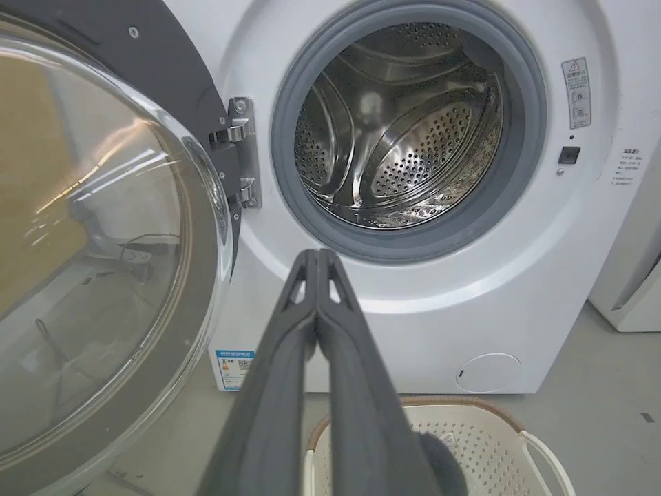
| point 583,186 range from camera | 42.9cm |
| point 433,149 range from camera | 74.2cm |
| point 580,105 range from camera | 38.2cm |
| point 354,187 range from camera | 82.6cm |
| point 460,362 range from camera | 58.6cm |
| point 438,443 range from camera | 46.8cm |
